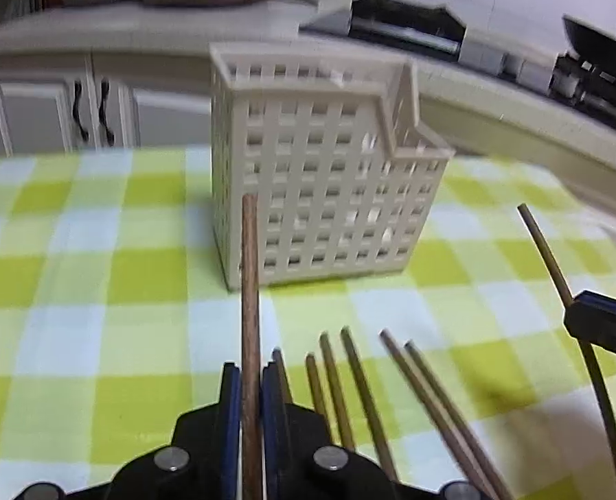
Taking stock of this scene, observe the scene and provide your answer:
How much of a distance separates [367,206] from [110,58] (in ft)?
2.001

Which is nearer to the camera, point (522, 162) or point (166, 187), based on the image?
point (166, 187)

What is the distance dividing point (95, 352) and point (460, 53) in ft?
2.389

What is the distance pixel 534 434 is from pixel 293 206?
21.5cm

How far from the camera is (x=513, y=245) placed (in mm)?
391

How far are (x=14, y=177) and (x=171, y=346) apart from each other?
0.289 m

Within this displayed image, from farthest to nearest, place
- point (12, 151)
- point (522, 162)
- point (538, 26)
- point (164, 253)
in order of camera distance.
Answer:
point (538, 26) → point (12, 151) → point (522, 162) → point (164, 253)

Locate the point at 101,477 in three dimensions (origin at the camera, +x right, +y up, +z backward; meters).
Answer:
(-0.100, -0.114, -0.172)

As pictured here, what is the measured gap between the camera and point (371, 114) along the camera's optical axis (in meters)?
0.225

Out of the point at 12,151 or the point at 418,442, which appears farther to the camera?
the point at 12,151

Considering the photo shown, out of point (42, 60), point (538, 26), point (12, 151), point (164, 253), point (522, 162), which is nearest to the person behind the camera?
point (164, 253)

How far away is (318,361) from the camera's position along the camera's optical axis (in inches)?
9.97

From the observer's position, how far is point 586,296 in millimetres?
174

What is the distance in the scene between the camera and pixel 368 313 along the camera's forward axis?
0.958ft

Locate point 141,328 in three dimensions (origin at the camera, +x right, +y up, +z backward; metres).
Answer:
(-0.105, -0.049, -0.250)

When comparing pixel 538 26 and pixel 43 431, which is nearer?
pixel 43 431

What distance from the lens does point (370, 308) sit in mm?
296

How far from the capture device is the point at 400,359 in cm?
26.0

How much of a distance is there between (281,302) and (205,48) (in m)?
0.460

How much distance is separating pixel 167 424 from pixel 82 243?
17.5 centimetres

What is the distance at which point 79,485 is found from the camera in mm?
165

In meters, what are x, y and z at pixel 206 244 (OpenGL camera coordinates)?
(-0.079, 0.005, -0.323)

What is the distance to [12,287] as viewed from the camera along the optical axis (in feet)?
0.836
